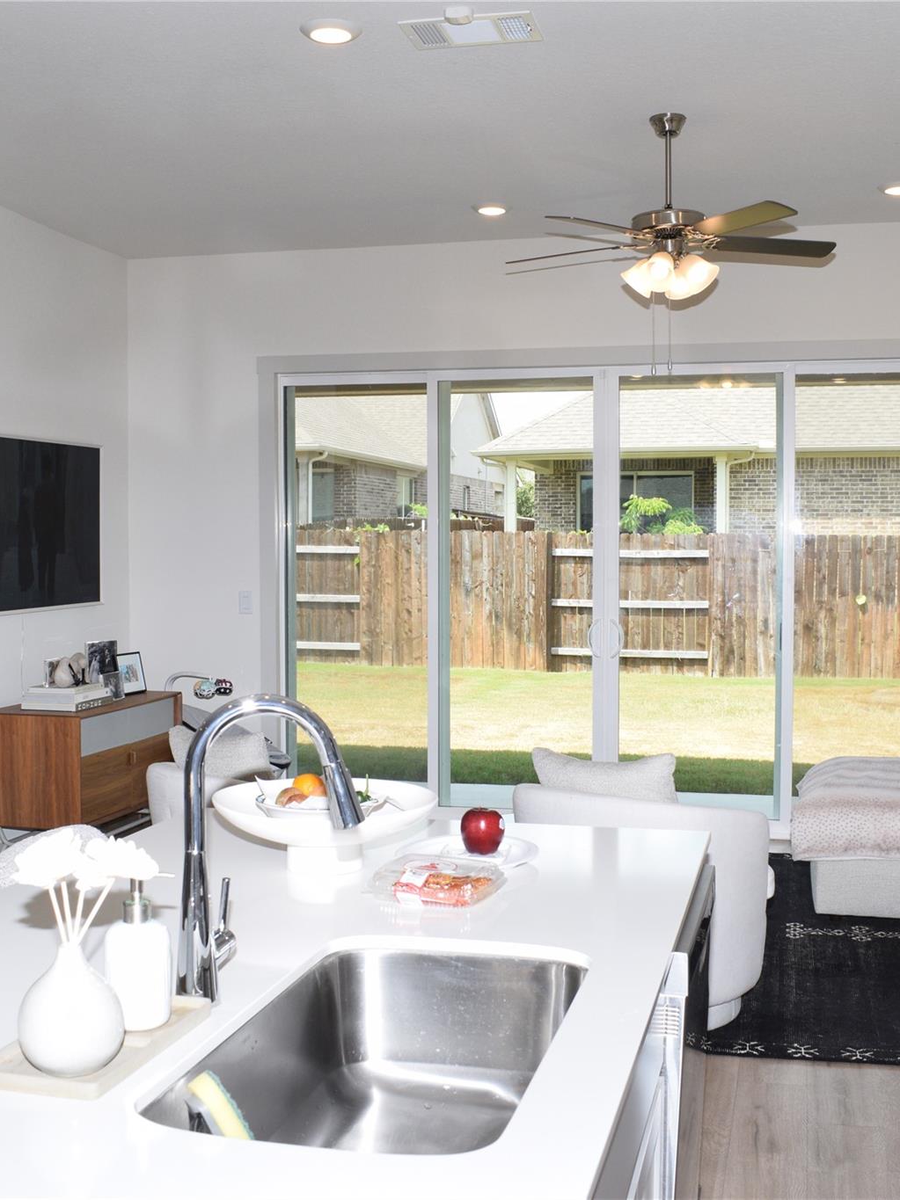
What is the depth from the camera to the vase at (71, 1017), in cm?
164.3
